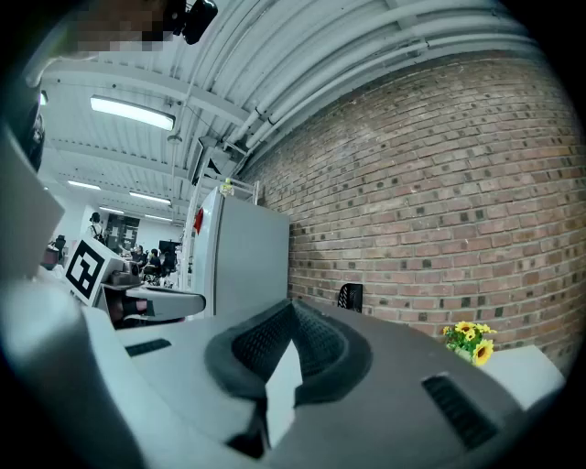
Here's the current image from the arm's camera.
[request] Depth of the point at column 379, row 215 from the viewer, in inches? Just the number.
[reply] 24.8
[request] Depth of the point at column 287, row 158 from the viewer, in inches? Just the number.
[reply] 50.1
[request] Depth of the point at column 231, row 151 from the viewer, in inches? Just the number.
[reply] 67.5
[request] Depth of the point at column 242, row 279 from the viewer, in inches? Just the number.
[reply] 27.6
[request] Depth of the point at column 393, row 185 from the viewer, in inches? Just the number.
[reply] 23.3
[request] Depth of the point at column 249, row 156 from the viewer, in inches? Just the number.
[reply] 78.5
